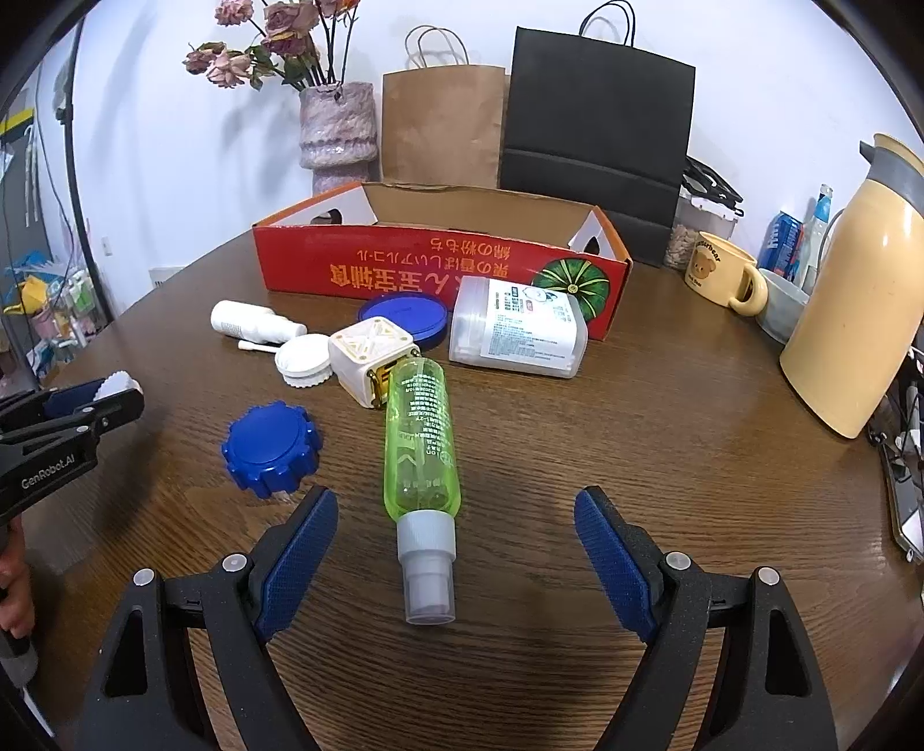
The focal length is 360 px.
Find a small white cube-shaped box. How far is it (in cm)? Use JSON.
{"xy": [367, 348], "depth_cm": 18.9}
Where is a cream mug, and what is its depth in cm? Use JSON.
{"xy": [720, 272], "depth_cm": 34.2}
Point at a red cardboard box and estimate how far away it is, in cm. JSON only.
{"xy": [367, 241], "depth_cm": 25.2}
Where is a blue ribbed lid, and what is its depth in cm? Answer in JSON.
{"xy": [271, 449], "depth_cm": 15.2}
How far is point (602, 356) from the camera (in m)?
0.251
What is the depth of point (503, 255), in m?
0.237
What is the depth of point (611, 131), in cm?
34.0
